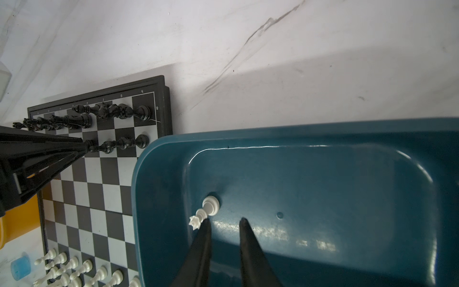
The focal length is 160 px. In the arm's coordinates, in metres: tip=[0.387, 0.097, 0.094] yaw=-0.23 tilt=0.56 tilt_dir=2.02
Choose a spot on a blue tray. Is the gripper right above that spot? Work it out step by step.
Blue tray: at (345, 194)
Spot straight below the gripper: (249, 184)
Error right in the image ≈ 0.083 m
Error up in the image ≈ 0.002 m
Image right, in the arm's axes = (cos(yaw), sin(yaw)) = (cos(-0.23), sin(-0.23)) = (0.974, -0.228)
Image up, in the arm's axes = (-sin(yaw), cos(yaw)) = (0.228, 0.974)
Move = error right * image right + error up * image up = 0.083 * (0.974, -0.228) + 0.002 * (0.228, 0.974) = (0.081, -0.017) m
Target = tip + move = (0.387, 0.097) + (0.081, -0.017) = (0.468, 0.080) m
Distance to move = sqrt(0.081^2 + (-0.017)^2) = 0.083 m
Lined up (within 0.02 m)? 0.083 >= 0.02, so no
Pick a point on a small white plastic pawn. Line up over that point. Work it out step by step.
Small white plastic pawn: at (51, 253)
Spot straight below the gripper: (249, 184)
Error right in the image ≈ -0.352 m
Error up in the image ≈ -0.152 m
Image right, in the arm's axes = (cos(yaw), sin(yaw)) = (cos(-0.23), sin(-0.23)) = (0.974, -0.228)
Image up, in the arm's axes = (-sin(yaw), cos(yaw)) = (0.228, 0.974)
Move = error right * image right + error up * image up = -0.352 * (0.974, -0.228) + (-0.152) * (0.228, 0.974) = (-0.378, -0.068) m
Target = tip + move = (0.387, 0.097) + (-0.378, -0.068) = (0.009, 0.029) m
Distance to move = sqrt((-0.378)^2 + (-0.068)^2) = 0.384 m
Lined up before the move (within 0.02 m)? 0.384 >= 0.02, so no
